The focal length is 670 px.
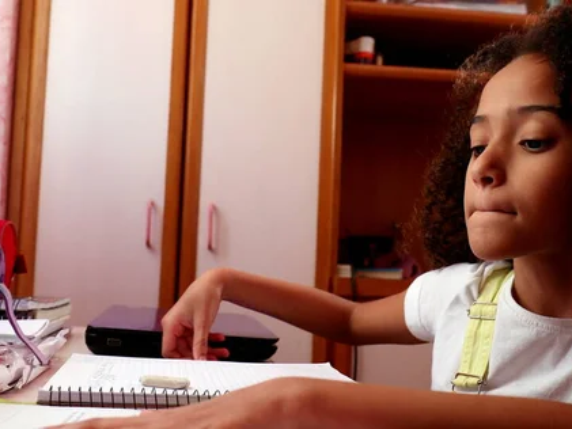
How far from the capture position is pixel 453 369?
2.60 feet

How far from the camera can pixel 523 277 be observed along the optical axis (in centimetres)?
75

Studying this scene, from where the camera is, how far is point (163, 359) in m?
0.77

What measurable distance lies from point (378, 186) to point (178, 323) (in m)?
1.47

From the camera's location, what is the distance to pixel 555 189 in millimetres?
632

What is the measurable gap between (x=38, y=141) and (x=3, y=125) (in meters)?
0.10

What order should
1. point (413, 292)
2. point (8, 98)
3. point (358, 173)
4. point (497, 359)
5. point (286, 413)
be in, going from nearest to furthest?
1. point (286, 413)
2. point (497, 359)
3. point (413, 292)
4. point (8, 98)
5. point (358, 173)

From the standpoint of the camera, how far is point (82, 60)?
5.61 ft

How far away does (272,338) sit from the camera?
0.86 meters

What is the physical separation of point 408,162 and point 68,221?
112 cm

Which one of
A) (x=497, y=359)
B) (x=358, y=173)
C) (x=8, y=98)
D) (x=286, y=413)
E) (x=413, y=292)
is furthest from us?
(x=358, y=173)

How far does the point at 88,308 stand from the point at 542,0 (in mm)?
1625

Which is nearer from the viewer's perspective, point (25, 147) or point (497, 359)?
point (497, 359)

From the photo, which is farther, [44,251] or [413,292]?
[44,251]

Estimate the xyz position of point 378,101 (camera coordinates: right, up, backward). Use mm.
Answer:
(279, 344, -2049)

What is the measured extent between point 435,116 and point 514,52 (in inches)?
55.4

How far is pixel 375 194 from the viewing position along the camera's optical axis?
7.29 ft

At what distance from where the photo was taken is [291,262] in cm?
177

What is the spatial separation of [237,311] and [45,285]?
19.3 inches

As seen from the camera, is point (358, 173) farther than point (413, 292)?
Yes

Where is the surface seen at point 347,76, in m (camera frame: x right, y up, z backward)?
(0.17, 0.37, -1.83)

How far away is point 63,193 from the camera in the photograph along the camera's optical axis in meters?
1.70

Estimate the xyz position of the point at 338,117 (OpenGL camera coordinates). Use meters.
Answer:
(0.14, 0.26, -1.79)
